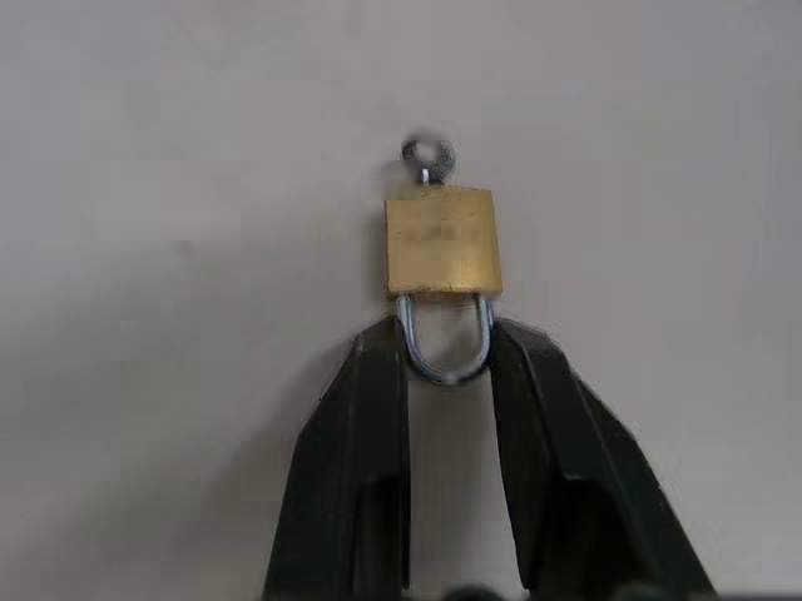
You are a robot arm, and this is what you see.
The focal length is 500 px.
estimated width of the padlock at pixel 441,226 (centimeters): 2
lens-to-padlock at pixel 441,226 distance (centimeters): 10
